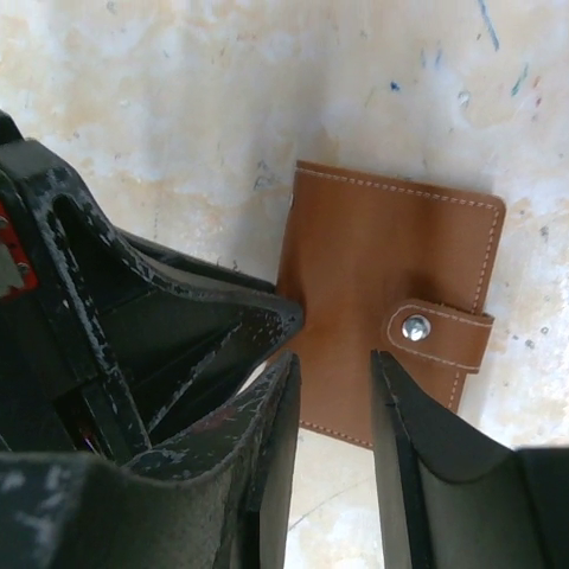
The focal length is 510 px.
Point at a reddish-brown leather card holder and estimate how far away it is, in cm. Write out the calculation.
Location: (389, 240)
Edge pixels: (358, 443), (406, 181)
Size in the image = √((406 − 358)² + (443 − 181)²) = 266 px
True size ≈ 10.7 cm
Distance = focal length × true size ÷ size in the image = 510 × 10.7 ÷ 266 = 20.5 cm
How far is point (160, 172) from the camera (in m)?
0.218
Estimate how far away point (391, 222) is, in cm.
18.8
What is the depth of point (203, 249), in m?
0.221
